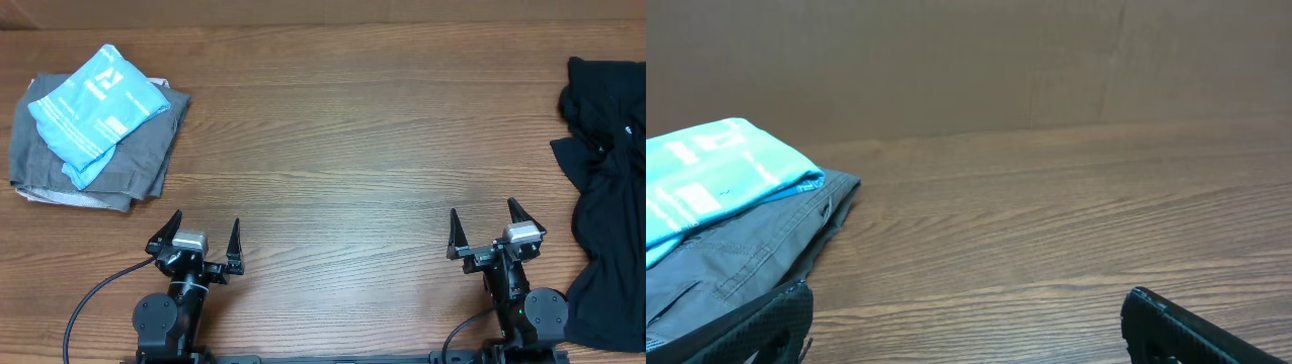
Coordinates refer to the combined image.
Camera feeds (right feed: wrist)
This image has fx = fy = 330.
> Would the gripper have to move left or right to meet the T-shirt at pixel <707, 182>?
left
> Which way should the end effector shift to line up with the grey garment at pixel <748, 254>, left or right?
left
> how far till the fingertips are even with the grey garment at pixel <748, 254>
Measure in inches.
5.5
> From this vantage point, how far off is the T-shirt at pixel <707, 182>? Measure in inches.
12.1
